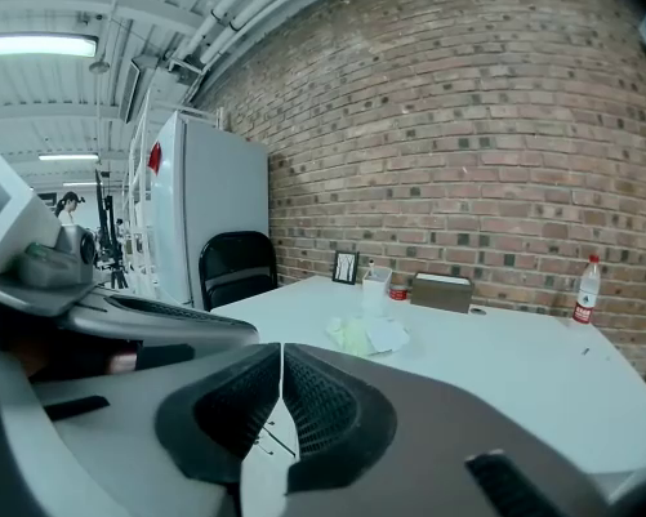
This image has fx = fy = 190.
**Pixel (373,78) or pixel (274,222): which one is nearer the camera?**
pixel (373,78)

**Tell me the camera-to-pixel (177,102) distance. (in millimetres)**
1506 mm

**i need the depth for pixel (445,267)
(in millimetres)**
714 mm

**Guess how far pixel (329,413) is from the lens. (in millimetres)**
69 mm

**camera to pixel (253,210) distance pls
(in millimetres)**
976 mm

